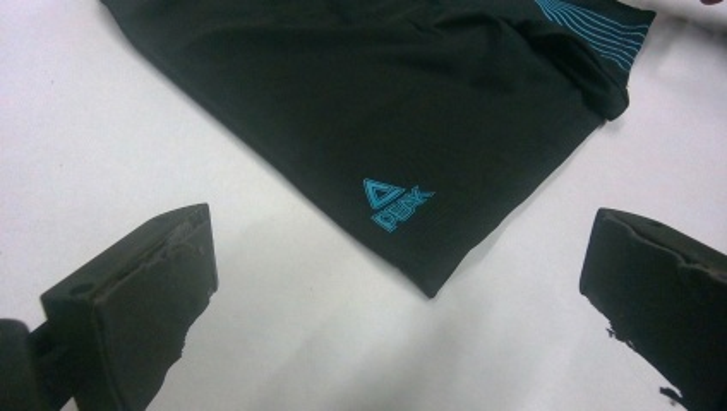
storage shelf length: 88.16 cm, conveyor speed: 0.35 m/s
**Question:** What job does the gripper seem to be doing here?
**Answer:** It looks like it's about to grasp or handle the fabric by its corner.

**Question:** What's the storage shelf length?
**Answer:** The storage shelf is 88.16 cm long.

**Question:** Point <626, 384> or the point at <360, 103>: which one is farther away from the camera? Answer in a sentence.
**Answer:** The point at <360, 103> is further away.

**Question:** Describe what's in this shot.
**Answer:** A black piece of fabric with blue markings lies on a white surface, with two worn dark gripper fingers at the left and right edges.

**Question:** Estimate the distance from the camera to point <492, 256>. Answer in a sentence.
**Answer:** It's roughly 0.17 m from the lens.

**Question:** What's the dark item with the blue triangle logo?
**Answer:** It's a piece of black fabric, possibly a garment, with a blue PEAK logo.

